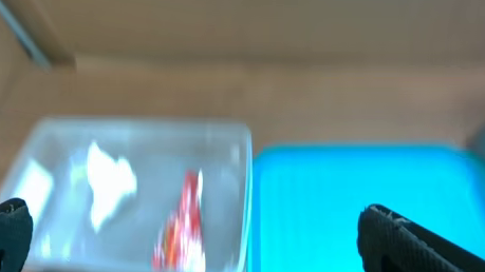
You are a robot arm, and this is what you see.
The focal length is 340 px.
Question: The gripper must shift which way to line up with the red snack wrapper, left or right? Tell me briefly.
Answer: left

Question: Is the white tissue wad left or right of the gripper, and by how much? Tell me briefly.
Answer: Approximately 0.120 meters left.

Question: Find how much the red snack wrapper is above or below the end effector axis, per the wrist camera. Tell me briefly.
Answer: Estimate: 0.293 meters down.

